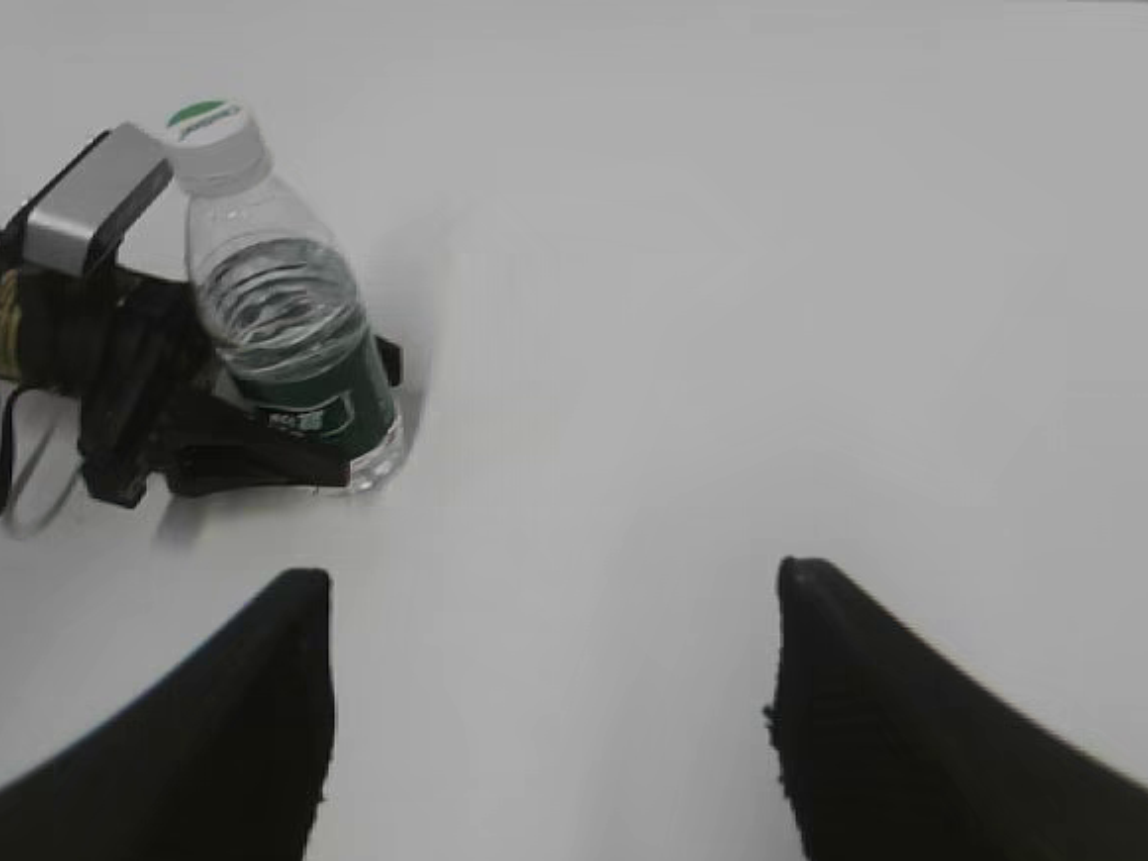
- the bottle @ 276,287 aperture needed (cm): 6
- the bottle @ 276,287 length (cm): 17
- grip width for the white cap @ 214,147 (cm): 3
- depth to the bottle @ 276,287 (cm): 35
